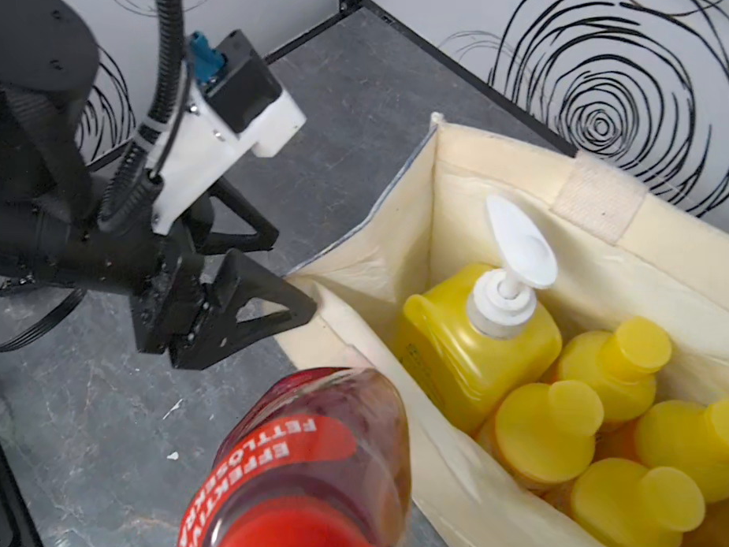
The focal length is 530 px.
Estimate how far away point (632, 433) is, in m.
0.314
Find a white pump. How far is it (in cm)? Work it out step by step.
Location: (502, 302)
Edge pixels: (503, 338), (526, 215)
Size in pixels = √((526 - 503)² + (338 - 215)²) = 125 px
Physical size ≈ 6.8 cm
Depth = focal length · physical size / size in pixels = 530 · 6.8 / 125 = 28.8 cm
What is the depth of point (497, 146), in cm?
33.3
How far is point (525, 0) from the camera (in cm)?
64.9
